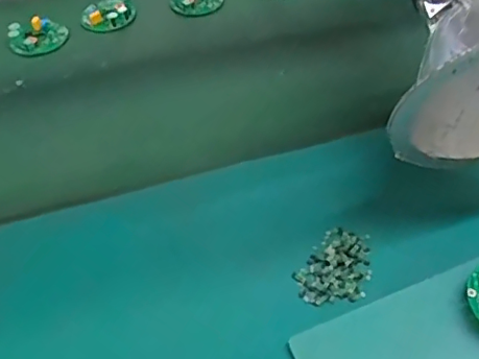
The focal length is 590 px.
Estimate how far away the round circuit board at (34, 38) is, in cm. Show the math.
Opposite edges: (9, 48), (67, 28)
Actual size: about 7.3 cm
Size in pixels = sqrt((67 - 9)^2 + (48 - 28)^2) = 61 px
Distance = focal length * actual size / size in pixels = 590 * 7.3 / 61 = 70.6 cm
